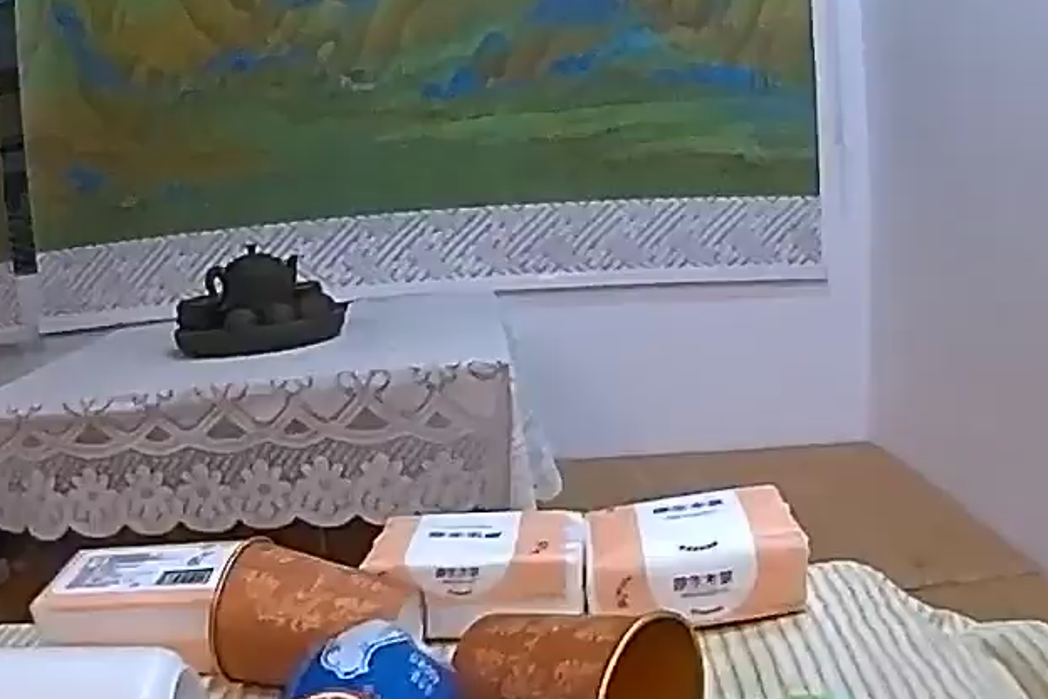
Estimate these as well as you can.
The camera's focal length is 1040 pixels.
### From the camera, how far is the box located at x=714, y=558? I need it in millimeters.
About 512 mm from the camera.

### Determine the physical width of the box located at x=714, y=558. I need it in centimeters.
About 7.1 cm, judging by the image.

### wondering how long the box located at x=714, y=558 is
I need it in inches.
Around 4.4 in, longest side.

